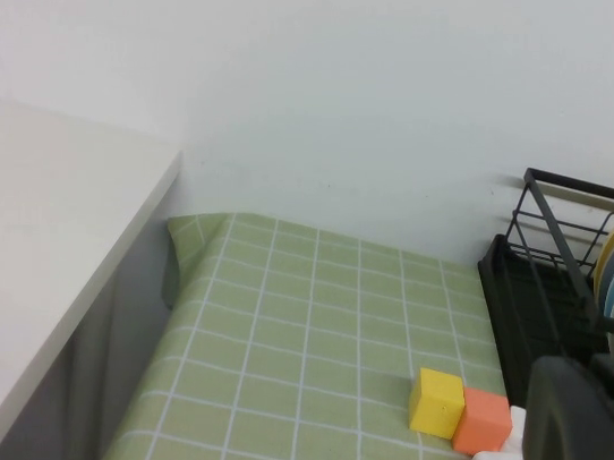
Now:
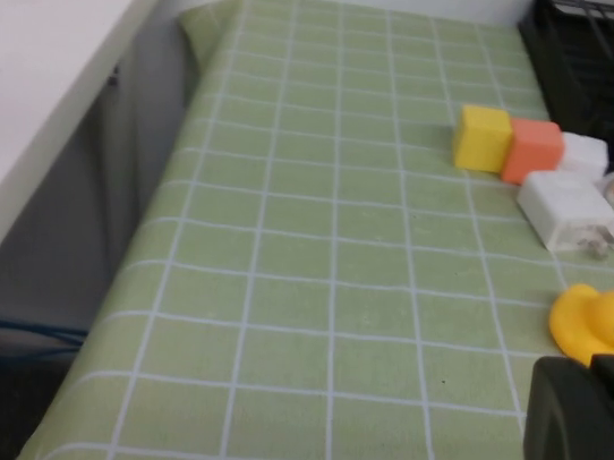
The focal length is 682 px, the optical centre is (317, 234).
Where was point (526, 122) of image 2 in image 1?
[477, 395]
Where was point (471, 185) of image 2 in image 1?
[424, 453]
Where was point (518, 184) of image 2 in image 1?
[468, 456]
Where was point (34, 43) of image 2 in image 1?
[25, 275]
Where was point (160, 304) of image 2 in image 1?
out of view
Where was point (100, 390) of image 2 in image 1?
out of view
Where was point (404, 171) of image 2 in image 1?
[362, 431]
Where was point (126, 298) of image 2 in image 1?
out of view
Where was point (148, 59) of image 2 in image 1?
[131, 257]
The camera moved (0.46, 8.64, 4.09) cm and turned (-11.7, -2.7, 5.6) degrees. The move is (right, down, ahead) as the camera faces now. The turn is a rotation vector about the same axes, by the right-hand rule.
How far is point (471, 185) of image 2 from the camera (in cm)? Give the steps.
Same point in image 1: (424, 453)
Lens distortion: small
Corrected for the turn = (424, 453) rotated by (11.7, 2.7, -5.6) degrees = (466, 296)
Disparity in y = 296 - 185 = 111 px
Pixels from centre = 296 - 234 = 62 px
Depth = (focal length · move down - pixels from centre · move ahead) / disparity = (682 · 8.64 - 62 · 4.09) / 111 = (5892.48 - 253.58) / 111 = 5638.9 / 111 = 50.8 cm
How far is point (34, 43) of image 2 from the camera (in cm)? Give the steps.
Same point in image 1: (25, 275)
Lens distortion: small
Corrected for the turn = (25, 275) rotated by (11.7, 2.7, -5.6) degrees = (60, 162)
Disparity in y = 162 - 43 = 119 px
Pixels from centre = 162 - 234 = -72 px
Depth = (focal length · move down - pixels from centre · move ahead) / disparity = (682 · 8.64 - (-72) · 4.09) / 119 = (5892.48 - (-294.48)) / 119 = 6186.96 / 119 = 52.0 cm
